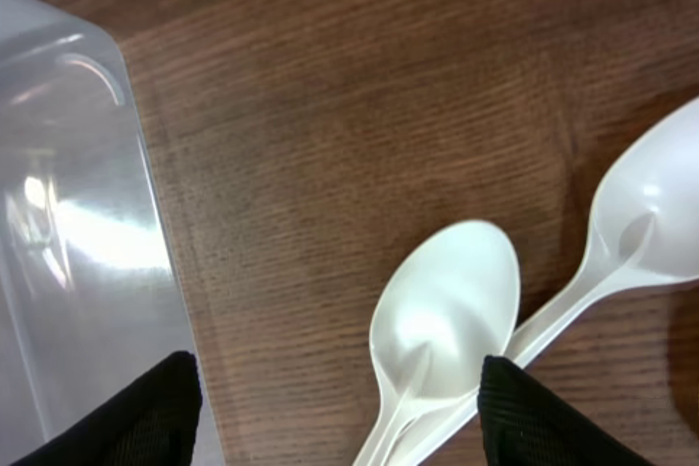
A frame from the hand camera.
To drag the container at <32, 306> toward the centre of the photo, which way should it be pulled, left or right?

right

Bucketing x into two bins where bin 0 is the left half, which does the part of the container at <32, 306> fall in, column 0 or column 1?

column 0

